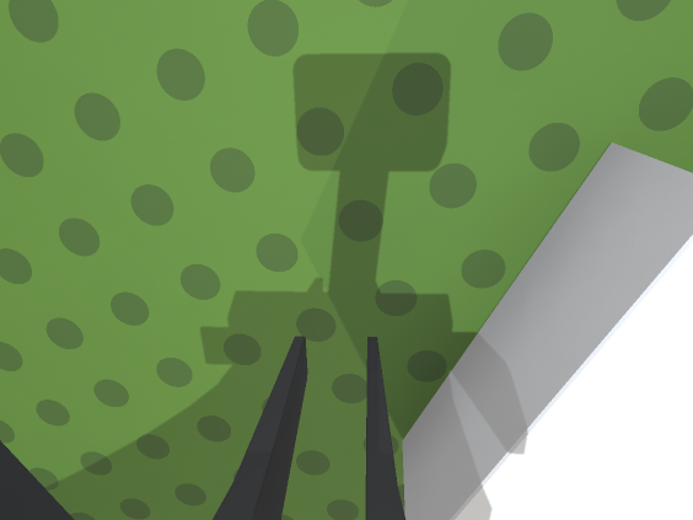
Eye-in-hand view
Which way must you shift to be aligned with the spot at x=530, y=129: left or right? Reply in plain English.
To bring the tool in line with the spot at x=530, y=129, nudge it right.
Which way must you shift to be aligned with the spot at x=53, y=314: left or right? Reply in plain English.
To bring the tool in line with the spot at x=53, y=314, nudge it left.
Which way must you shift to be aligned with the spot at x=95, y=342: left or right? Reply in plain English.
To bring the tool in line with the spot at x=95, y=342, nudge it left.
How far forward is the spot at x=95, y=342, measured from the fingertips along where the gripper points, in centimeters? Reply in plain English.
Along the tool axis, the spot at x=95, y=342 sits beyond the tool tip by 6.8 centimeters.
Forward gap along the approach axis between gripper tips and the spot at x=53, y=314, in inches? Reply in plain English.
Moving straight along its axis, the tool tip reaches the level of the spot at x=53, y=314 after 2.7 inches.
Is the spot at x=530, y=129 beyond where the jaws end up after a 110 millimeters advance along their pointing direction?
nope
